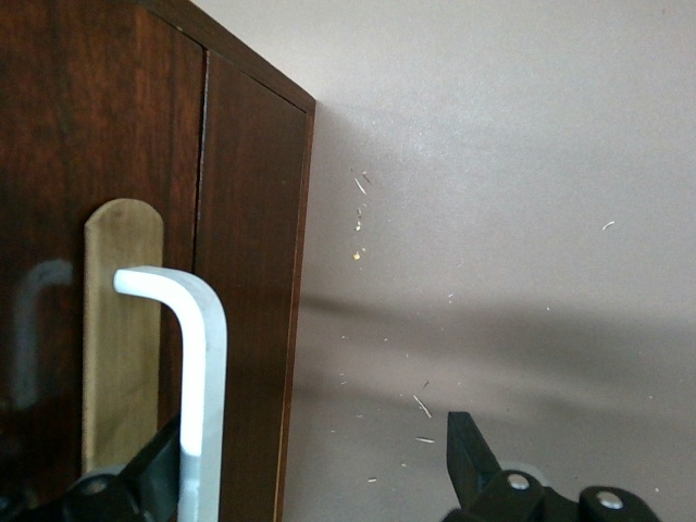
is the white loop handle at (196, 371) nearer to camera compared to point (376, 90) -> Yes
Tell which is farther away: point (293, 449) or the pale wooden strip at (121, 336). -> point (293, 449)
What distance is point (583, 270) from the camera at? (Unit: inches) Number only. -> 9.1
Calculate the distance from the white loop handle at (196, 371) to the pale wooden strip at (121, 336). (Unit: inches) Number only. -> 1.2
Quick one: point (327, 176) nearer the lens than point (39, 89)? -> No
